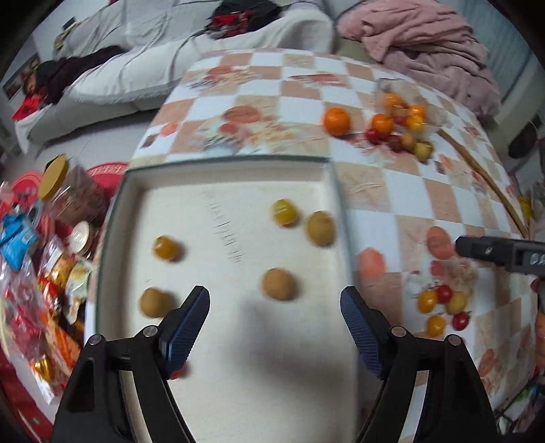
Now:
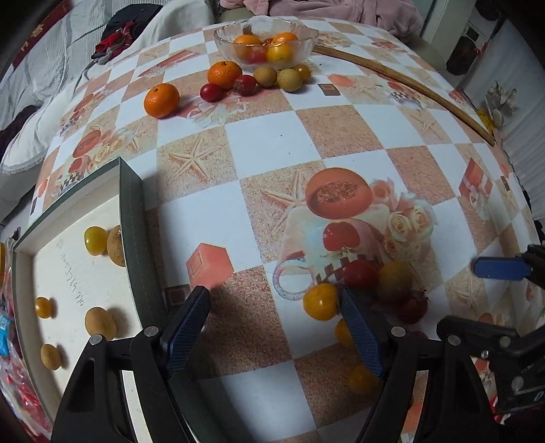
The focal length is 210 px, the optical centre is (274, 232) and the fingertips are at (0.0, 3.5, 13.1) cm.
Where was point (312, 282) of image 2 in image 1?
[421, 290]
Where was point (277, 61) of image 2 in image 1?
[414, 132]
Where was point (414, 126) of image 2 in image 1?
[480, 211]
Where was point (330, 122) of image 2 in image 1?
[439, 194]
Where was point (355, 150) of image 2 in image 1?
[449, 219]
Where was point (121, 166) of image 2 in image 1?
[332, 167]
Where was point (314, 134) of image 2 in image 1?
[431, 200]
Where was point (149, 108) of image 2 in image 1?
[329, 124]
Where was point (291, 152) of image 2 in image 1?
[420, 208]
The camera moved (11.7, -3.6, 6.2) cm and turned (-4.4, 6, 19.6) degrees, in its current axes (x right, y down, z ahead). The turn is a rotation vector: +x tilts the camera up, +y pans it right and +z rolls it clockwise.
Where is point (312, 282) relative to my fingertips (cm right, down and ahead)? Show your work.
Match in image 1: (421, 290)
Lens distortion: too large to triangulate
Estimated depth ≈ 12.7 cm
Right of the camera = (x - centre x) · depth / focal length = (312 - 274) · 12.7 / 210 = 2.3 cm
Down from the camera = (y - centre y) · depth / focal length = (282 - 232) · 12.7 / 210 = 3.0 cm
Offset = (right, down, depth) - fingertips = (2.3, 3.0, 12.7) - (0.0, 3.5, 13.1) = (2.3, -0.5, -0.4) cm
Between the fingers? maybe
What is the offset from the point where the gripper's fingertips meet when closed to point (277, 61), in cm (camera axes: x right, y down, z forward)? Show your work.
Match in image 1: (414, 132)
Lens distortion: too large to triangulate
Estimated depth ≈ 17.4 cm
Right of the camera ≈ 0.3 cm
Down from the camera ≈ -18.7 cm
Offset = (right, down, depth) - fingertips = (0.3, -18.7, 17.4) - (0.0, 3.5, 13.1) = (0.3, -22.2, 4.3) cm
Between the fingers? no
